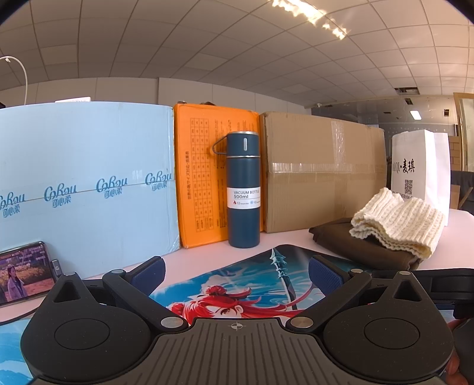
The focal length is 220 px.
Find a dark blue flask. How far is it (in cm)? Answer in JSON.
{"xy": [243, 192], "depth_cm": 41.6}
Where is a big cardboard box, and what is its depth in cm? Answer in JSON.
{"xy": [322, 175], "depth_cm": 52.1}
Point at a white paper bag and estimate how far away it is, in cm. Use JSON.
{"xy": [419, 165], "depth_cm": 46.2}
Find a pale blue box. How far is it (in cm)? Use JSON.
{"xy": [86, 180], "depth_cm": 27.7}
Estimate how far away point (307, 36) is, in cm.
223.6
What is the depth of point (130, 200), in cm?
33.8
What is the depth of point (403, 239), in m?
0.275
